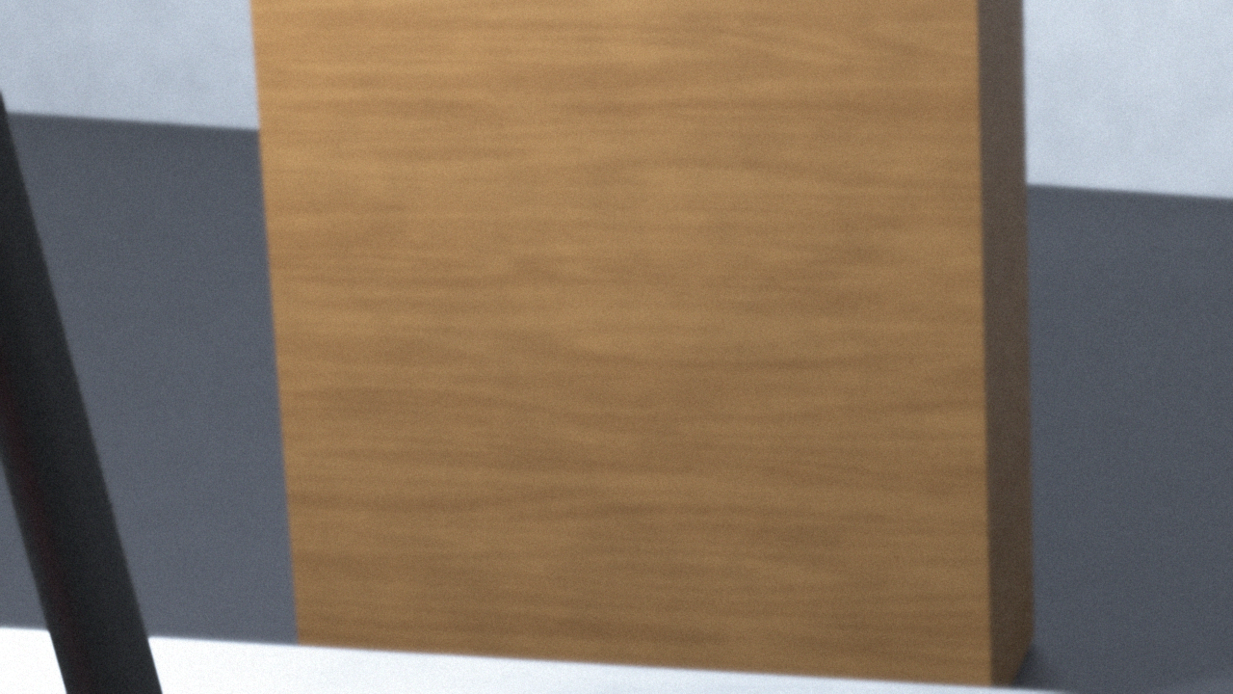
Input: Are the camera and the spot at pixel 51,593 less than 0.93 metres apart?
Output: Yes
Input: How much distance lies between the spot at pixel 190,589 and the spot at pixel 800,557, point to point in meters? A rough figure will do. Digits only.
Output: 0.6
Input: the spot at pixel 170,487 vs the spot at pixel 800,557, which is further away
Output: spot at pixel 170,487
Input: Tell me the distance between the camera and the spot at pixel 105,437. Measure in meters. A rough figure will do. Digits only.
Output: 3.4
Input: How far back from the lens is the spot at pixel 1159,323 in meters? A rough figure will do. Digits only.
Output: 3.6
Input: Guess how far the spot at pixel 128,418 is from the lens. Measure in meters. A rough figure will do. Digits only.
Output: 3.4
Input: How far is the spot at pixel 190,589 from where the picture was taken in meters? A rough figure will do. Digits only.
Output: 2.9
